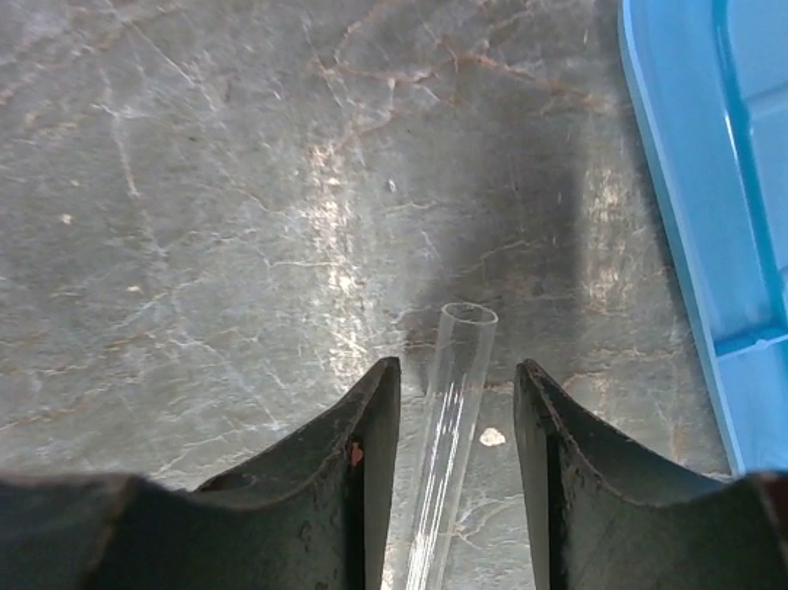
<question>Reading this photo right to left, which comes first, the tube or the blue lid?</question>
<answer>the blue lid</answer>
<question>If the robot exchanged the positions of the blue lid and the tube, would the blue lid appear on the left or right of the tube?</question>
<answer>left</answer>
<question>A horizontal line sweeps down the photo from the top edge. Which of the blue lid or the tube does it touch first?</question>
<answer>the blue lid</answer>
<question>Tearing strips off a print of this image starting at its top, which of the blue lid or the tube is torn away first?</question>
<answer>the blue lid</answer>
